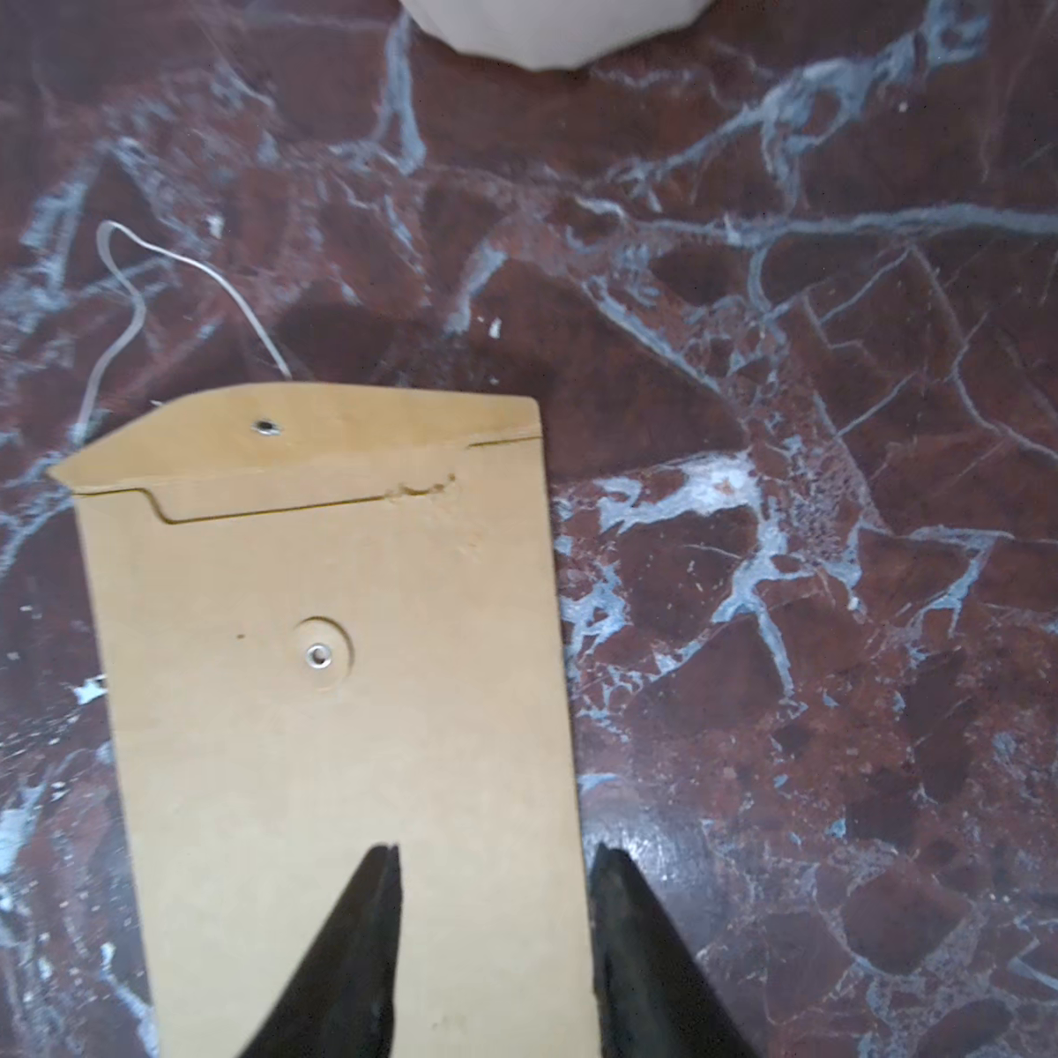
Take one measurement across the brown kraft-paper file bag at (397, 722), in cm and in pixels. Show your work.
True size ≈ 17.1 cm
Opposite edges: (115, 751), (567, 706)
Size in the image = sqrt((567 - 115)^2 + (751 - 706)^2) = 454 px
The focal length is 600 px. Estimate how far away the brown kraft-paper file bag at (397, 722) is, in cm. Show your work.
Distance = focal length * true size / size in the image = 600 * 17.1 / 454 = 22.6 cm
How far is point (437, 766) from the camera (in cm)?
21.2
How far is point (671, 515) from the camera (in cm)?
19.6
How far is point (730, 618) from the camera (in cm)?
19.7
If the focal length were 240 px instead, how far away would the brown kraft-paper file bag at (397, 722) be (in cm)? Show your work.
Distance = focal length * true size / size in the image = 240 * 17.1 / 454 = 9.0 cm
